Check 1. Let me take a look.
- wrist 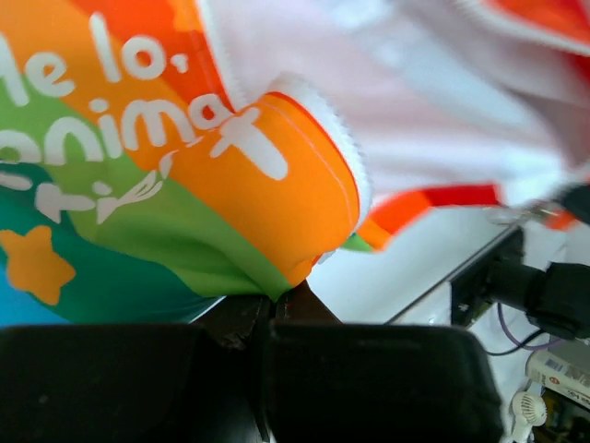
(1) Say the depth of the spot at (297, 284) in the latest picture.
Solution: 10.7 centimeters
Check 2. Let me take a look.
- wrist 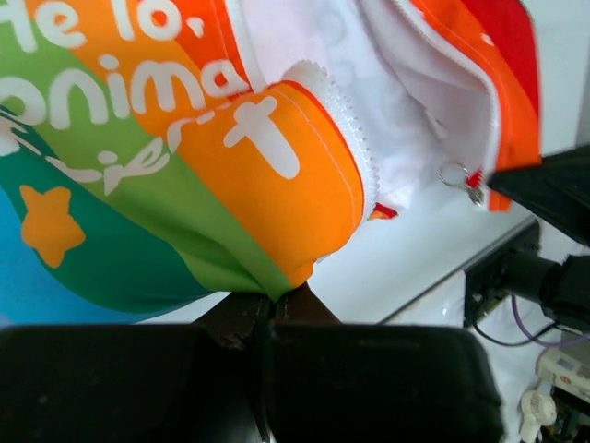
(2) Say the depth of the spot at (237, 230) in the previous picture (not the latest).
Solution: 10.1 centimeters
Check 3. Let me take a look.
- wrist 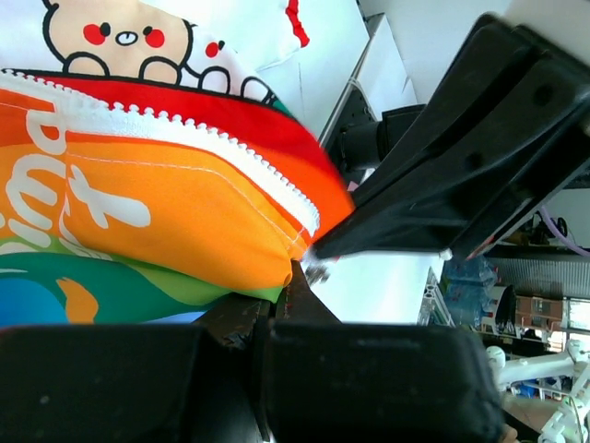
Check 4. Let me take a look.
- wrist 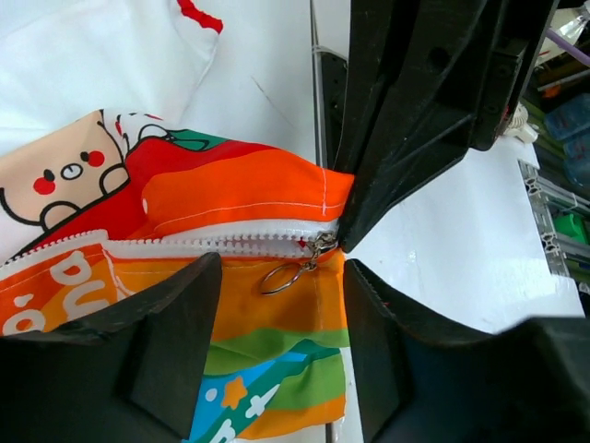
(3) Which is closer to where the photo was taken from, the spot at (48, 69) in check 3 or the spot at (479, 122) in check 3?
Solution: The spot at (479, 122) in check 3
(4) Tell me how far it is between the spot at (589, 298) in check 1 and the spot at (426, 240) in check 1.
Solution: 19.7 centimeters
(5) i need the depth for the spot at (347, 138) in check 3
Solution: 50.1 centimeters
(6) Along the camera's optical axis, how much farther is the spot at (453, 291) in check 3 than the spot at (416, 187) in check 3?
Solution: 391.7 centimeters
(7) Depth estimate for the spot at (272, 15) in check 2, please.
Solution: 23.3 centimeters
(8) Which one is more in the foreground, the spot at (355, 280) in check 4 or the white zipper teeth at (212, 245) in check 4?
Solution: The spot at (355, 280) in check 4
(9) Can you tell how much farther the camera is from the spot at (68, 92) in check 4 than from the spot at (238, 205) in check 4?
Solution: 15.2 centimeters
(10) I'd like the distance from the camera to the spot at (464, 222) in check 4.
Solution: 55.3 centimeters
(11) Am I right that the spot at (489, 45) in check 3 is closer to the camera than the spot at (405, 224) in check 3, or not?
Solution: Yes
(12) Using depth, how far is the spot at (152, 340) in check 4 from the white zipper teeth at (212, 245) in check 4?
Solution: 6.9 centimeters
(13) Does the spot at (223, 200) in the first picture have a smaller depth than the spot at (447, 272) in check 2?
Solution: Yes
